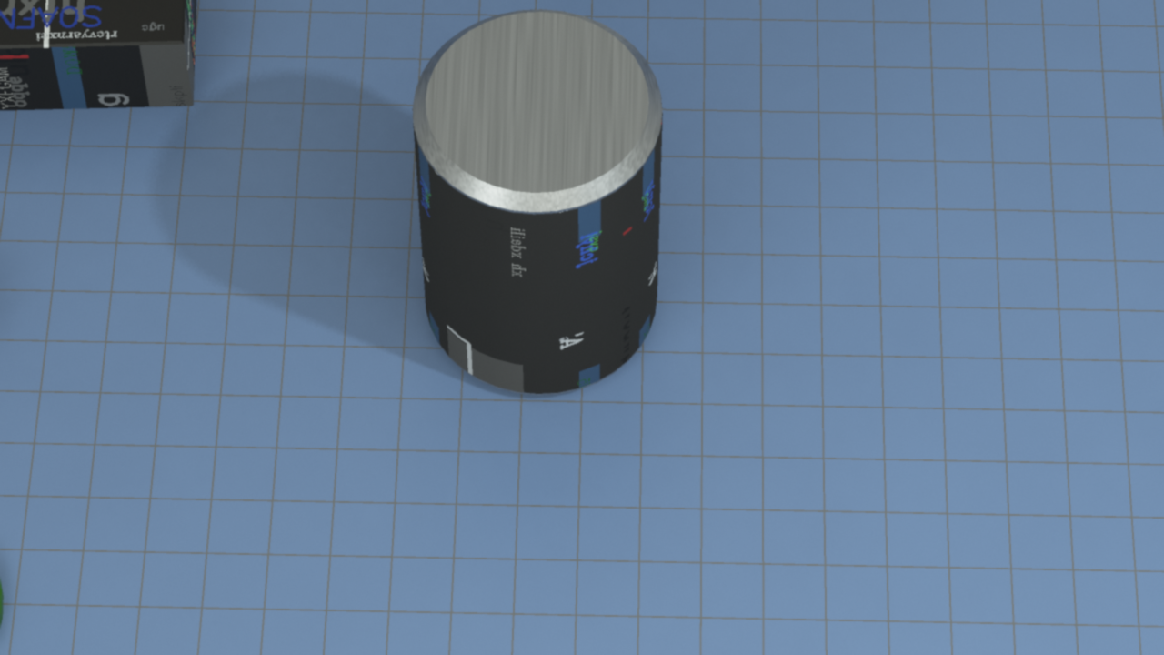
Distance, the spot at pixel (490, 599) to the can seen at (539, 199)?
~5.2 inches
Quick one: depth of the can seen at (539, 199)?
~42.5 inches
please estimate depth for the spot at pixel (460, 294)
~44.7 inches
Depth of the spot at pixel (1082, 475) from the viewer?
~45.5 inches
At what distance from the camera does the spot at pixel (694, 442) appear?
~45.8 inches
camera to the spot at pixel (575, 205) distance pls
~42.6 inches
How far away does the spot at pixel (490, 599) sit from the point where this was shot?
~44.6 inches
